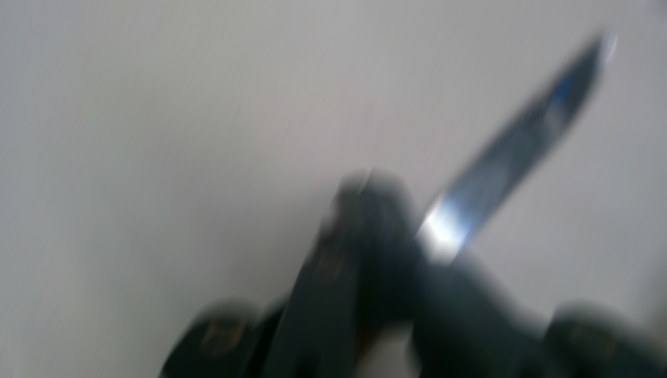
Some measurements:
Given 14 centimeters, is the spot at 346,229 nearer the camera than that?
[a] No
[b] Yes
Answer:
[b] Yes
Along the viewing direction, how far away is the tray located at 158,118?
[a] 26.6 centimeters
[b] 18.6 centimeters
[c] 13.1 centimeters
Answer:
[c] 13.1 centimeters
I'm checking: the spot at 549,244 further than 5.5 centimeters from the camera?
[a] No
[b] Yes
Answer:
[b] Yes
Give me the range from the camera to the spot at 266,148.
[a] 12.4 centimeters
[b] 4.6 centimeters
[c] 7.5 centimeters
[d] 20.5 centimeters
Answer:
[a] 12.4 centimeters
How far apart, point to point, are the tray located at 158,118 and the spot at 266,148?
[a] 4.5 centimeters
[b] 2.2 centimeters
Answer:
[a] 4.5 centimeters
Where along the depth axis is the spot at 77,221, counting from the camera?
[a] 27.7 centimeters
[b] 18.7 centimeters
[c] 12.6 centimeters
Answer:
[c] 12.6 centimeters
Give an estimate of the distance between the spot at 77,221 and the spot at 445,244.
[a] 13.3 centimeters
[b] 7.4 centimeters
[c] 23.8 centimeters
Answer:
[a] 13.3 centimeters
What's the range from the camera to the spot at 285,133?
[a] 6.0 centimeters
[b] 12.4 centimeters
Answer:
[b] 12.4 centimeters
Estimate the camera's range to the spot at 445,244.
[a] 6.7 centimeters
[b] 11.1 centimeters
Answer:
[b] 11.1 centimeters
